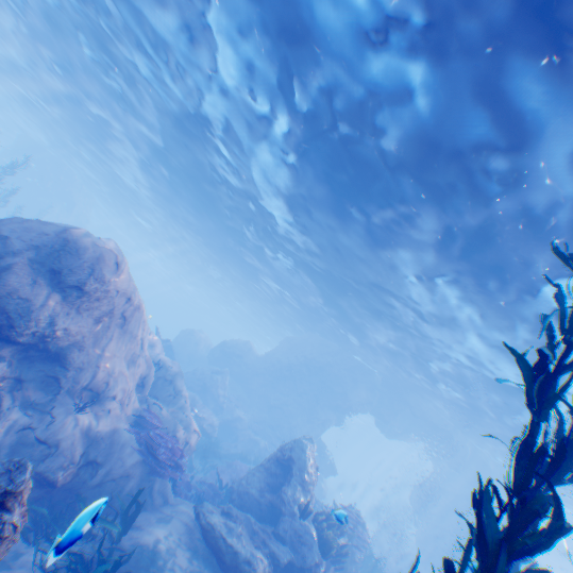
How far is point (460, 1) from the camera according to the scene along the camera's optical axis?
6.60 m

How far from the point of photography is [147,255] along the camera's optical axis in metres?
60.7

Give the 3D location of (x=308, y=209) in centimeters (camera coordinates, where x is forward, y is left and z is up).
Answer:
(1591, -105, 358)

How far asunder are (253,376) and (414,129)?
2545 cm

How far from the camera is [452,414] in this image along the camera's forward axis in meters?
26.5

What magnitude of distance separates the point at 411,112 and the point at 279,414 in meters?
26.1

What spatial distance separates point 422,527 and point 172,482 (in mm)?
27846

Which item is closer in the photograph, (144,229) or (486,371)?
(486,371)

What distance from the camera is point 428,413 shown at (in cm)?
2805

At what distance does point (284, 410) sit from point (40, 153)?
4176cm

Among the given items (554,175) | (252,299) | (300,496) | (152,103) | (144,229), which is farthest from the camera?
(144,229)

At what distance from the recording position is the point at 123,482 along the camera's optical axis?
30.2 feet

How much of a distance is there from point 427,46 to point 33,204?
47.3m

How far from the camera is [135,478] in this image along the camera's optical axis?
9380 millimetres

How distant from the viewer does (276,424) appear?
95.2ft

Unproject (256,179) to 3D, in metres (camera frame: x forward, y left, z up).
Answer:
(16.61, 1.45, 5.24)

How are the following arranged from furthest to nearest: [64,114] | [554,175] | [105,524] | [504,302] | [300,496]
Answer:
[64,114] > [504,302] > [300,496] > [554,175] > [105,524]

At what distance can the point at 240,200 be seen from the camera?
19567mm

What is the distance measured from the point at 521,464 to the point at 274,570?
9.27m

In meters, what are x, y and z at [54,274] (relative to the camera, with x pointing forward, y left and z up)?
(8.55, 5.80, 0.29)

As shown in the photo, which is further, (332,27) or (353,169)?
(353,169)

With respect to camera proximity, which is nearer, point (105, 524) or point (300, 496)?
point (105, 524)

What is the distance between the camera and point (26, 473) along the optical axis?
4.43 m
